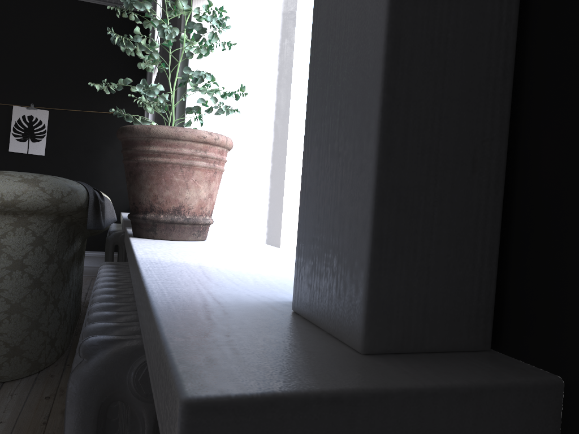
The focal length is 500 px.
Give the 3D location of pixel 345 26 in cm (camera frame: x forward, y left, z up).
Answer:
(48, -5, 19)

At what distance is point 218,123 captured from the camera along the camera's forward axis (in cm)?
206

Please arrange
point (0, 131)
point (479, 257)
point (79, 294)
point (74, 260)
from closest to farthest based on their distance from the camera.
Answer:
1. point (479, 257)
2. point (74, 260)
3. point (79, 294)
4. point (0, 131)

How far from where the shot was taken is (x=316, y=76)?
21.6 inches

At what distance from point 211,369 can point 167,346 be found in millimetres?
69

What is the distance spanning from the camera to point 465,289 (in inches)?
17.6

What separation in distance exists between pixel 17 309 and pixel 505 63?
2.87 metres

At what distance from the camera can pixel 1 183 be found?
2.44 m

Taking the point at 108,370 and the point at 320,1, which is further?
the point at 108,370

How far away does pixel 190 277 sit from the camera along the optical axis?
31.2 inches

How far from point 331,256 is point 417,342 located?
0.11m

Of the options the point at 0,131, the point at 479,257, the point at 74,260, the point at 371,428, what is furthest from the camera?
the point at 0,131

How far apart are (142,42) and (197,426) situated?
5.08 feet

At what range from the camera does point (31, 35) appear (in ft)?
20.4

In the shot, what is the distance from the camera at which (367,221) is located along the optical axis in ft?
1.38

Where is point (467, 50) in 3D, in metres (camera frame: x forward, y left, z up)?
(0.44, -0.15, 0.15)

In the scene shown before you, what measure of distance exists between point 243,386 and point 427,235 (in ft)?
0.68

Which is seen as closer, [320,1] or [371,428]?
[371,428]

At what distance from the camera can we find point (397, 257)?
1.39 ft

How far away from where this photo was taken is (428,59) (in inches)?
16.6

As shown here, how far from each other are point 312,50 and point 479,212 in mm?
263

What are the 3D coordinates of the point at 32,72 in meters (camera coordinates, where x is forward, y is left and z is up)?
(6.24, 3.20, 1.93)

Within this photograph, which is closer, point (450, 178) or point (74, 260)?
point (450, 178)
